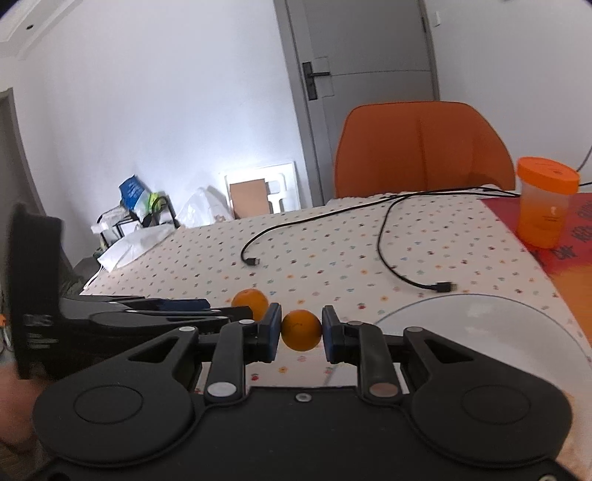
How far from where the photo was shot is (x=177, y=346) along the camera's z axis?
0.242 feet

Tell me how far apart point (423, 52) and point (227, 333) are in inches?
70.34

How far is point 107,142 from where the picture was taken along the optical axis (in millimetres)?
1572

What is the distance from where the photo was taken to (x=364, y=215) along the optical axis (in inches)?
17.37

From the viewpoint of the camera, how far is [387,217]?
0.42 meters

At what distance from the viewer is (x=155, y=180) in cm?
173.2

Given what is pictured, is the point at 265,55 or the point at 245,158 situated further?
the point at 245,158

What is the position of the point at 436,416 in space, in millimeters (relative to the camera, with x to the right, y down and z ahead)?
(27, 35, 44)

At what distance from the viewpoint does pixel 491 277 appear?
25.7 cm

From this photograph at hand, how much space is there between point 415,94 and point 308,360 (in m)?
1.66

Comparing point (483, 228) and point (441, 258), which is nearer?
point (441, 258)

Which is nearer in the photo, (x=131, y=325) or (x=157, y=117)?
(x=131, y=325)

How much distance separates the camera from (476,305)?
0.19m

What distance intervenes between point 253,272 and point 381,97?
147.0 cm

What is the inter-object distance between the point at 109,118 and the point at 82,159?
475 mm

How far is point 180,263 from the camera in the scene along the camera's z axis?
0.41m

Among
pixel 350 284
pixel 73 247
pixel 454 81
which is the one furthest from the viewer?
pixel 73 247

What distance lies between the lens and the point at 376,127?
24.05 inches

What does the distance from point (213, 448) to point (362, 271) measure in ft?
0.95

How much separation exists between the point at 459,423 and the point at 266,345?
6.9cm

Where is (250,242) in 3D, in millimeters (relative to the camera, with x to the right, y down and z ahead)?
(-82, -2, 423)

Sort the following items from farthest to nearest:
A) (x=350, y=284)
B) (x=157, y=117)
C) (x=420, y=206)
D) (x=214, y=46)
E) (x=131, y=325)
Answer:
(x=157, y=117), (x=214, y=46), (x=420, y=206), (x=350, y=284), (x=131, y=325)

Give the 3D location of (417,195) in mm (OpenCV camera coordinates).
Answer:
(208, -89, 472)
